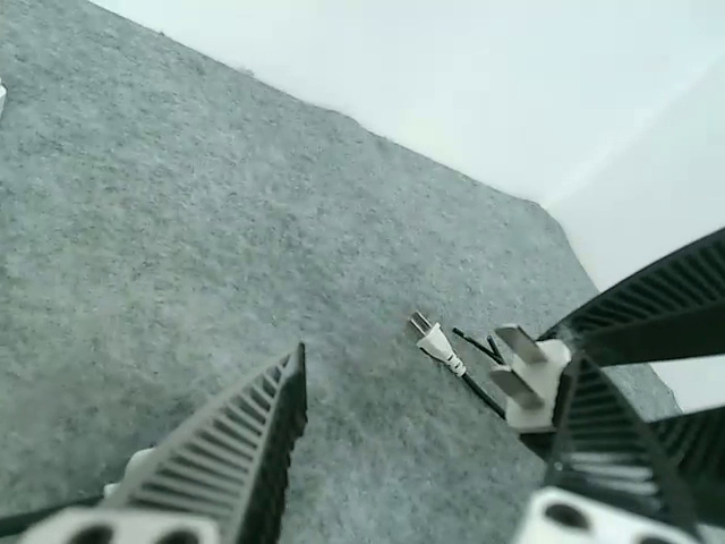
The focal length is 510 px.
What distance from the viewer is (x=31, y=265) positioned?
0.176 metres

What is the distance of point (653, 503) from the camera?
82 mm

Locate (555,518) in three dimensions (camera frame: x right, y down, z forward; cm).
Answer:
(3.2, 3.9, 8.0)

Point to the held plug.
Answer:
[521,380]

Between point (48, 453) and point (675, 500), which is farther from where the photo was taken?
point (48, 453)

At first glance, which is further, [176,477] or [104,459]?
[104,459]

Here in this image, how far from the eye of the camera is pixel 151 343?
18.8cm

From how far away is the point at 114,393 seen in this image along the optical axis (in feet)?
0.571

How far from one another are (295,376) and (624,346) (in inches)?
3.77

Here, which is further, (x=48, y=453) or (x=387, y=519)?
(x=387, y=519)

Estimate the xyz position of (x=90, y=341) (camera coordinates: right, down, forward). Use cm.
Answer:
(-8.9, 2.5, 17.6)

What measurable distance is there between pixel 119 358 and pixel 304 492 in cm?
8.5

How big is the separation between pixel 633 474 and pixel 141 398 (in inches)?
5.93

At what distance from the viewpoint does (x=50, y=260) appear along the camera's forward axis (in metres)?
0.180

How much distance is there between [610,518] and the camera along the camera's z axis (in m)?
0.077

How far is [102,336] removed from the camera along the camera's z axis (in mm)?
179

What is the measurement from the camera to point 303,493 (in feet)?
0.651
